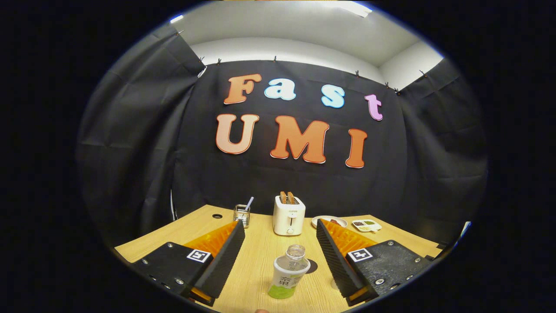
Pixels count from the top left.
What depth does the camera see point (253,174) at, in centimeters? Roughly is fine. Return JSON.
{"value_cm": 85}

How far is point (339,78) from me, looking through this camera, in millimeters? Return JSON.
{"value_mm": 959}

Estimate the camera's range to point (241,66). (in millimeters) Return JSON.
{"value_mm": 928}

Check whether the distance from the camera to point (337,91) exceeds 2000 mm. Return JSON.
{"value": false}

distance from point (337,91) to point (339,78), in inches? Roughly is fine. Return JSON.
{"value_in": 8}

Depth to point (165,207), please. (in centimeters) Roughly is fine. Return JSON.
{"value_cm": 68}

